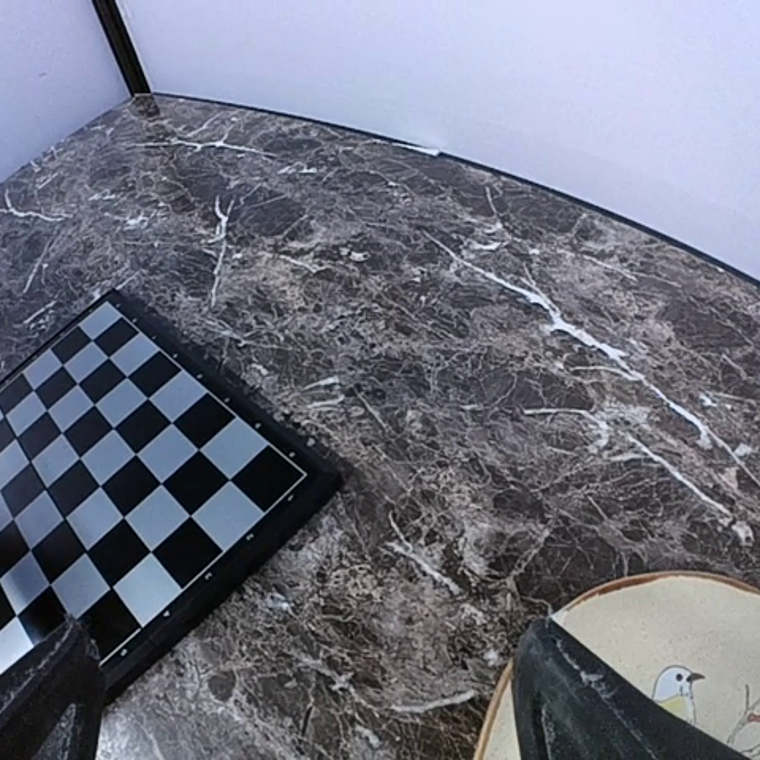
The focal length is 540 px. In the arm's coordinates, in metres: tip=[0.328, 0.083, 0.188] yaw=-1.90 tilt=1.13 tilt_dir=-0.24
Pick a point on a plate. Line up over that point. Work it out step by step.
Plate: pixel (676, 673)
Spot straight below the gripper: (375, 712)
Gap right in the picture ~ 0.151 m
Gap up in the picture ~ -0.006 m (as if seen from straight overhead; perspective puts the point's pixel above the landing spot)
Picture right, in the arm's axes = (cos(yaw), sin(yaw)) = (cos(-1.90), sin(-1.90)) = (-0.323, -0.946)
Picture up, in the arm's axes = (-sin(yaw), cos(yaw)) = (0.946, -0.323)
Move = gap right * picture right + gap up * picture up = 0.151 * (-0.323, -0.946) + (-0.006) * (0.946, -0.323) = (-0.054, -0.141) m
New position = tip + move = (0.328, 0.083) + (-0.054, -0.141) = (0.274, -0.058) m
Distance to move = sqrt((-0.054)**2 + (-0.141)**2) = 0.151 m
Lined up before the move (within 0.02 m)? 0.151 >= 0.02, so no
